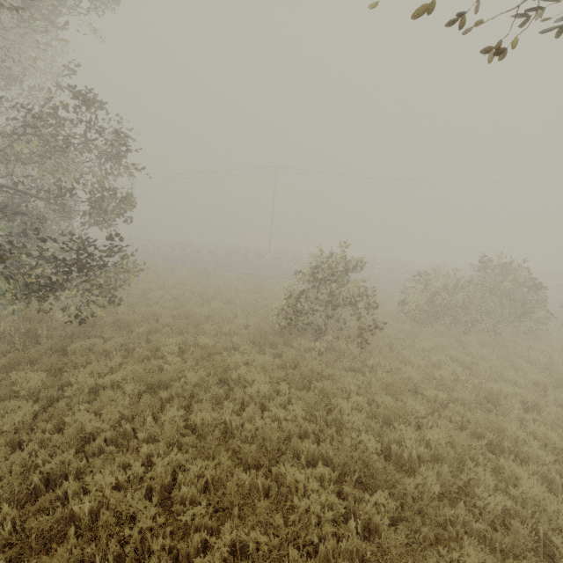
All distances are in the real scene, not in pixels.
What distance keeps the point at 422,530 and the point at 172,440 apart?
14.2 feet

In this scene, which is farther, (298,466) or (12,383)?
(12,383)

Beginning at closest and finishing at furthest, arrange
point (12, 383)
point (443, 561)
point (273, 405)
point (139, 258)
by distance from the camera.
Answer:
point (443, 561), point (273, 405), point (12, 383), point (139, 258)

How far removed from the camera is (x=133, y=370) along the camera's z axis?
7.11 meters

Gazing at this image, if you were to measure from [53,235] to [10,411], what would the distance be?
540 inches

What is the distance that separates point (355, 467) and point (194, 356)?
17.4 feet

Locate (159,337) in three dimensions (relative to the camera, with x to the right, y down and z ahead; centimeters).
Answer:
(-420, 193, 971)

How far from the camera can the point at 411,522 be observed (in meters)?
4.03

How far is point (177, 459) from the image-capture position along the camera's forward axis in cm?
475

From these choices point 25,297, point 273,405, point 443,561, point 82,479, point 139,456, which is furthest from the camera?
point 25,297

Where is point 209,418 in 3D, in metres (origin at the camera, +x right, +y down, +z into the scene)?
(-1.43, 2.73, 5.61)

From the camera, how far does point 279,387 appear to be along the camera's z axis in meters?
7.29

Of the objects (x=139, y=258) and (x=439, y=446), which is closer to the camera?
(x=439, y=446)

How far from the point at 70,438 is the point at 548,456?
9.00m

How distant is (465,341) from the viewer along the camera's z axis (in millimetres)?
11367

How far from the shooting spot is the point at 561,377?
8.48 meters

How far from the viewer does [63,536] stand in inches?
151

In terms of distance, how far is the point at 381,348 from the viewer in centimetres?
1027

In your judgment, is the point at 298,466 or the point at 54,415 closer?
the point at 298,466

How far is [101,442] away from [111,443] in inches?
13.5

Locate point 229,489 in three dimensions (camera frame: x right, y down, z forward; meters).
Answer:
(-0.79, 3.14, 4.25)

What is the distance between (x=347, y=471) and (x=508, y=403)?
4909 millimetres

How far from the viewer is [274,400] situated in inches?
279
